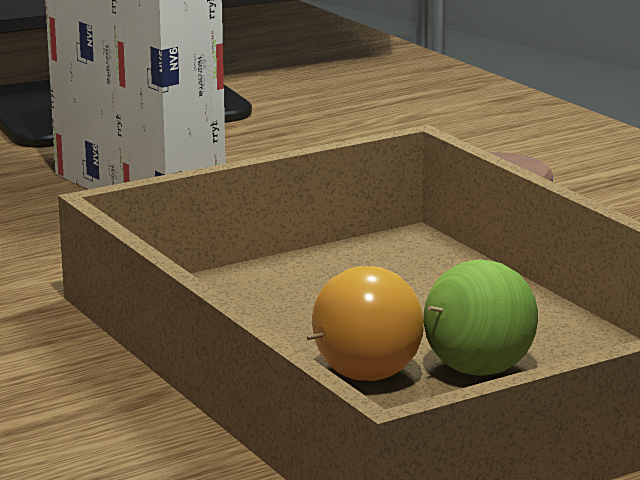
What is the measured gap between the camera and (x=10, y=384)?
116.1 centimetres

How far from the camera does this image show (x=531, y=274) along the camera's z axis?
1.306 metres

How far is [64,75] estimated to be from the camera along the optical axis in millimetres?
1484

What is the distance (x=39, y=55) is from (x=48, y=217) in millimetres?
471

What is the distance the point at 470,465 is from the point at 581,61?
147.23 inches

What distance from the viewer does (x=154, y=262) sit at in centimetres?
114.8

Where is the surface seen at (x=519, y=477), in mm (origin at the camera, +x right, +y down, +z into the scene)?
(107, 127, 1005)

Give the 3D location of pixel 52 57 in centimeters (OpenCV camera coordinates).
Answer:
(-21.3, -14.5, 149.2)

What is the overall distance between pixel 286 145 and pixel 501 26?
327.8 centimetres

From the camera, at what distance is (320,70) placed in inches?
71.57

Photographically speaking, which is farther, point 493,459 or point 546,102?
point 546,102

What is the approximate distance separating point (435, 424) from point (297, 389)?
8.8cm

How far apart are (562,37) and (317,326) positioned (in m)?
3.642

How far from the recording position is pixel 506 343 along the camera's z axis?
1127mm

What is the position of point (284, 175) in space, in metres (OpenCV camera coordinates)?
(-0.025, -0.046, 1.339)

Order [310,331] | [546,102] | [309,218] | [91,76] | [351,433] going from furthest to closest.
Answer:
1. [546,102]
2. [91,76]
3. [309,218]
4. [310,331]
5. [351,433]

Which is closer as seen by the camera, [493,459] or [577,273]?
[493,459]

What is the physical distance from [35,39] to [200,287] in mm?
882

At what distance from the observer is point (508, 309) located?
3.693 feet

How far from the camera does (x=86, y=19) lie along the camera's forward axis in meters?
1.439

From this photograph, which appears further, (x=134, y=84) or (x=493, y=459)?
(x=134, y=84)

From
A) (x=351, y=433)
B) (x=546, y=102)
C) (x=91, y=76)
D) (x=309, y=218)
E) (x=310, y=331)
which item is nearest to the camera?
(x=351, y=433)

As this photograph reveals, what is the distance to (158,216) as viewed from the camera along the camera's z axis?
129.5 centimetres
